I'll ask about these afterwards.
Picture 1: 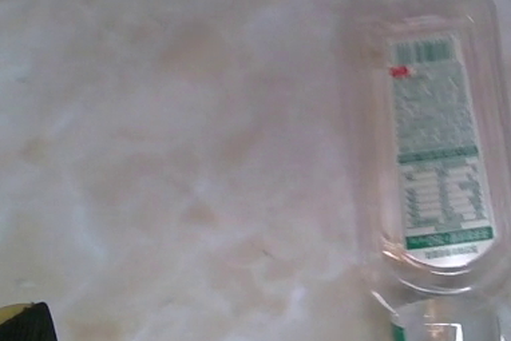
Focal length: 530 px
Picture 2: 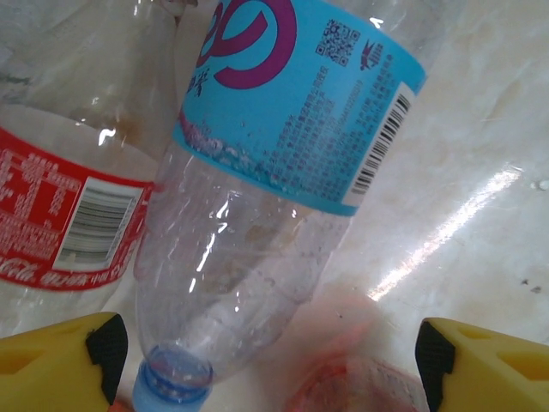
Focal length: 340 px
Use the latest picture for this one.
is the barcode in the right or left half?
left
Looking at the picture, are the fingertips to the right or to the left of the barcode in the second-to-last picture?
left
